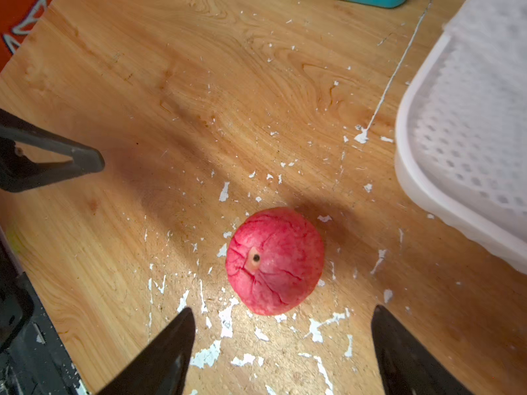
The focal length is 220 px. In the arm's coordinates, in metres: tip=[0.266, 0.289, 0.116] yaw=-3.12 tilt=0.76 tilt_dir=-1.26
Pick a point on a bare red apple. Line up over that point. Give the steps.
Bare red apple: pixel (274, 261)
Spot straight below the gripper: (305, 298)
Gap right in the image ≈ -0.017 m
Gap up in the image ≈ 0.020 m
Image right, in the arm's axes = (cos(yaw), sin(yaw)) = (cos(-3.12), sin(-3.12)) = (-1.000, -0.022)
Image up, in the arm's axes = (-sin(yaw), cos(yaw)) = (0.022, -1.000)
Move = gap right × image right + gap up × image up = -0.017 × (-1.000, -0.022) + 0.020 × (0.022, -1.000) = (0.017, -0.020) m
Target = tip + move = (0.266, 0.289) + (0.017, -0.020) = (0.283, 0.269) m
Length of the move = √(0.017² + (-0.020)²) = 0.026 m
Lined up to begin with (within 0.02 m)? 0.026 ≥ 0.02, so no
